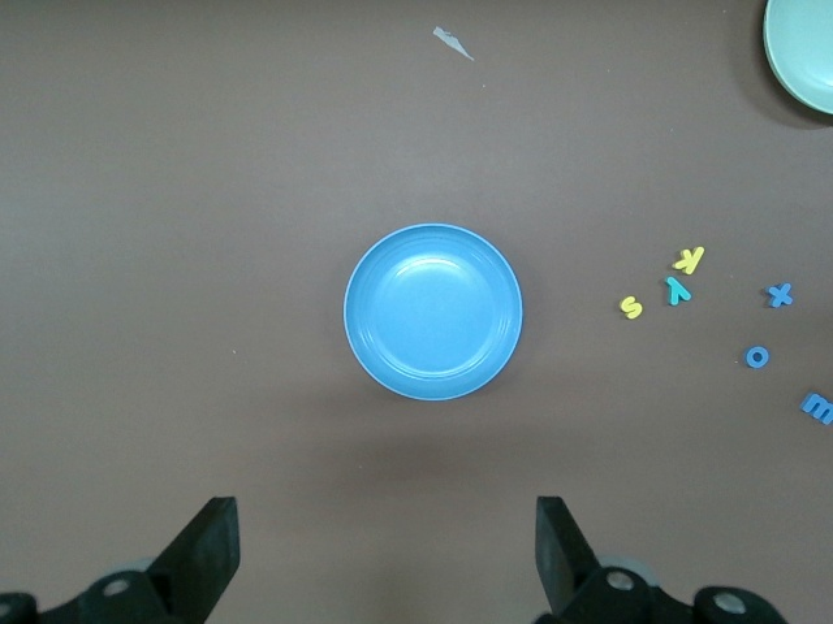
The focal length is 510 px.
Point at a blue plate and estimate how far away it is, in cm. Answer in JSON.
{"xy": [432, 299], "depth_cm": 56.9}
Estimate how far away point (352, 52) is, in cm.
55.1
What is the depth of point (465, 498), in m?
0.600
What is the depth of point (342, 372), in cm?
58.9
